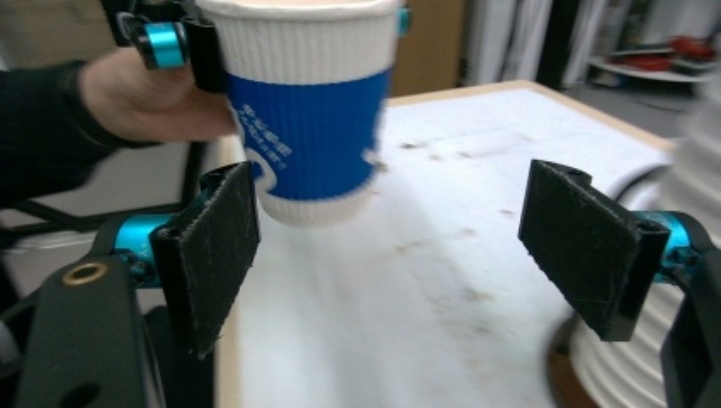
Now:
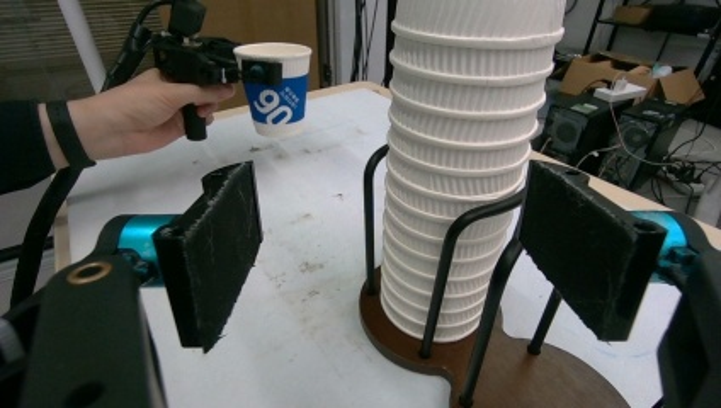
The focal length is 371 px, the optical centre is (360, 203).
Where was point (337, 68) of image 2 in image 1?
[479, 64]
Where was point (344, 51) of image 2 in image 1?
[489, 46]
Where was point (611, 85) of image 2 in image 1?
out of view
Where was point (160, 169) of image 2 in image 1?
hidden
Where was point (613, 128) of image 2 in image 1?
out of view
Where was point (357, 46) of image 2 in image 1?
[511, 40]
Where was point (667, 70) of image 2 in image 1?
out of view
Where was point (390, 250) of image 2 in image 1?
hidden
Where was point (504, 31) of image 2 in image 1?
out of view
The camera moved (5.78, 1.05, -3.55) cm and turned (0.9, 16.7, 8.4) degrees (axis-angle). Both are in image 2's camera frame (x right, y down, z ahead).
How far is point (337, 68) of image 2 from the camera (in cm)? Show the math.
Match in image 1: (479, 64)
Lens distortion: small
Without the rotation = (479, 64) rotated by (-0.9, -16.7, -8.4) degrees = (347, 69)
Shift in x = 347 − 337 = 10 px
Pixels from centre = 347 − 360 = -13 px
Depth = (focal length × move right − pixels from centre × move ahead) ÷ shift = (371 × 5.78 − (-13) × (-3.55)) ÷ 10 = (2144.38 − 46.15) ÷ 10 = 2098.23 ÷ 10 = 209.8 cm
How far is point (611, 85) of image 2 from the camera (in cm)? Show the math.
Match in image 1: out of view, so can't triangulate
Depth ≈ 156.3 cm
